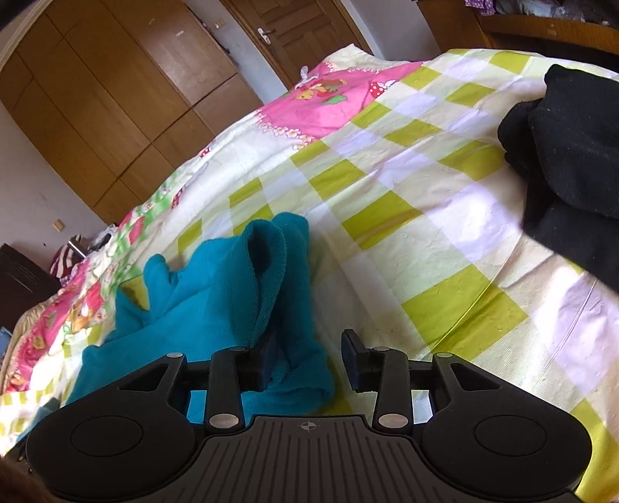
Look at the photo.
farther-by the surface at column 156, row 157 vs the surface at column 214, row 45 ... 0.37 m
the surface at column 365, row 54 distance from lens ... 0.76 m
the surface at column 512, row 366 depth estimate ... 0.11 m
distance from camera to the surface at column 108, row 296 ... 0.52 m
